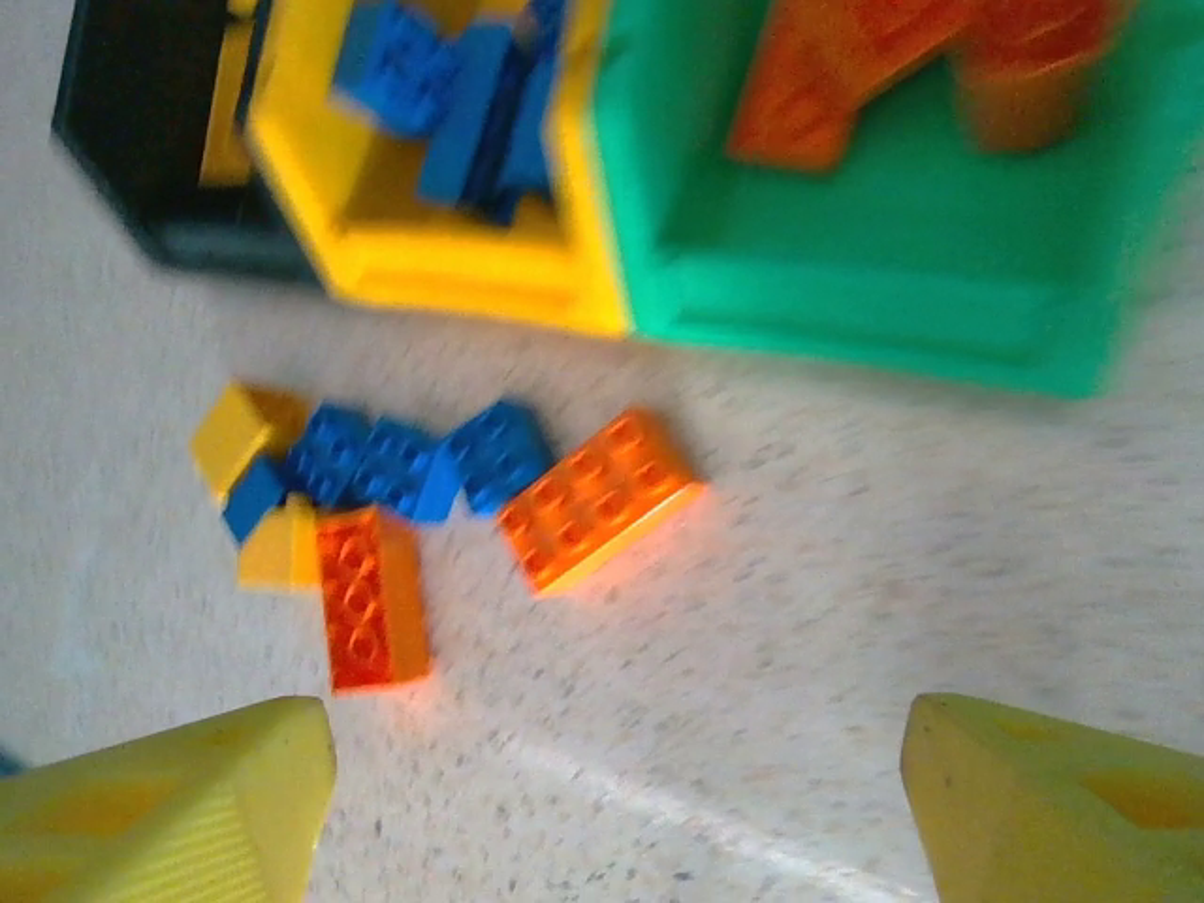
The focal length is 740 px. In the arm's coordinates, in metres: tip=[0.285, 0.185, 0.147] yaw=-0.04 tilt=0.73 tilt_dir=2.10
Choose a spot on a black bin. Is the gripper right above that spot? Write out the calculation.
Black bin: pixel (149, 115)
Spot straight below the gripper: (817, 631)
Error right in the picture ≈ -0.252 m
Error up in the picture ≈ 0.205 m
Picture right, in the arm's axes = (cos(yaw), sin(yaw)) = (cos(-0.04), sin(-0.04)) = (0.999, -0.040)
Picture up, in the arm's axes = (-sin(yaw), cos(yaw)) = (0.040, 0.999)
Move = error right * picture right + error up * picture up = -0.252 * (0.999, -0.040) + 0.205 * (0.040, 0.999) = (-0.244, 0.215) m
New position = tip + move = (0.285, 0.185) + (-0.244, 0.215) = (0.041, 0.400) m
Distance to move = sqrt((-0.244)^2 + 0.215^2) = 0.325 m
Lined up (within 0.02 m)? 0.325 >= 0.02, so no
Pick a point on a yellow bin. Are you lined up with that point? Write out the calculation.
Yellow bin: pixel (454, 273)
Spot straight below the gripper: (817, 631)
Error right in the picture ≈ -0.102 m
Error up in the picture ≈ 0.113 m
Picture right, in the arm's axes = (cos(yaw), sin(yaw)) = (cos(-0.04), sin(-0.04)) = (0.999, -0.040)
Picture up, in the arm's axes = (-sin(yaw), cos(yaw)) = (0.040, 0.999)
Move = error right * picture right + error up * picture up = -0.102 * (0.999, -0.040) + 0.113 * (0.040, 0.999) = (-0.097, 0.117) m
New position = tip + move = (0.285, 0.185) + (-0.097, 0.117) = (0.188, 0.302) m
Distance to move = sqrt((-0.097)^2 + 0.117^2) = 0.152 m
Lined up (within 0.02 m)? 0.152 >= 0.02, so no
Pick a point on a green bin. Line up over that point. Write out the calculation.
Green bin: pixel (847, 311)
Spot straight below the gripper: (817, 631)
Error right in the picture ≈ 0.018 m
Error up in the picture ≈ 0.082 m
Picture right, in the arm's axes = (cos(yaw), sin(yaw)) = (cos(-0.04), sin(-0.04)) = (0.999, -0.040)
Picture up, in the arm's axes = (-sin(yaw), cos(yaw)) = (0.040, 0.999)
Move = error right * picture right + error up * picture up = 0.018 * (0.999, -0.040) + 0.082 * (0.040, 0.999) = (0.021, 0.081) m
New position = tip + move = (0.285, 0.185) + (0.021, 0.081) = (0.306, 0.266) m
Distance to move = sqrt(0.021^2 + 0.081^2) = 0.084 m
Lined up already (within 0.02 m)? 0.084 >= 0.02, so no
